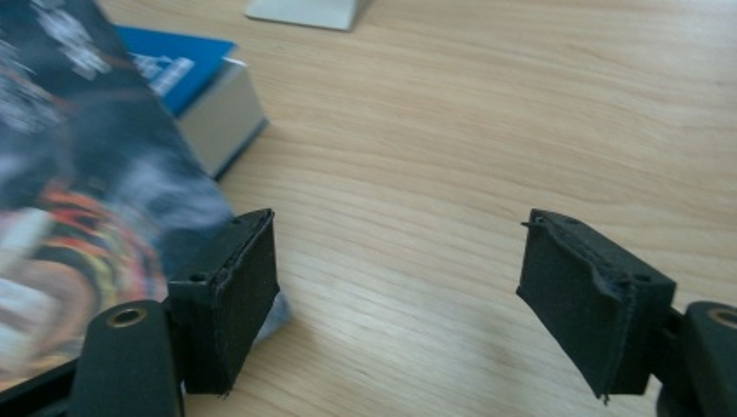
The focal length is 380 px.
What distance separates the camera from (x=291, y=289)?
0.485 ft

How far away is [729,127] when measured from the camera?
16.1cm

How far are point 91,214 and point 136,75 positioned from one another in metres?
0.045

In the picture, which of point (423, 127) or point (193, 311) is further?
point (423, 127)

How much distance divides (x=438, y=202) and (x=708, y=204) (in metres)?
0.102

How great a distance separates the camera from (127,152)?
0.117 m

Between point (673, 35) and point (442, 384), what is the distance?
21.2 cm

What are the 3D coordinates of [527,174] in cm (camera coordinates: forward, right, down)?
(16.1, 6.8, -1.4)

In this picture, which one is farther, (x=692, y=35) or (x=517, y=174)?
(x=692, y=35)

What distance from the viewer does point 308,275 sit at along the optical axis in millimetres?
150

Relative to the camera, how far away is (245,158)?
18.7 centimetres

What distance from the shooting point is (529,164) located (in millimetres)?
164

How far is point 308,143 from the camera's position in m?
0.187

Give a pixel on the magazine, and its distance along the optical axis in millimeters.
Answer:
[77,198], 112 millimeters

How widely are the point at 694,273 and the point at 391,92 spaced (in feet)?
0.484

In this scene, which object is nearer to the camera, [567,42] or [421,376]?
[421,376]

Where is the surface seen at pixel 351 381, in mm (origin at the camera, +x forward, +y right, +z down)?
(128, -5, 59)

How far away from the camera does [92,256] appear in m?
0.113
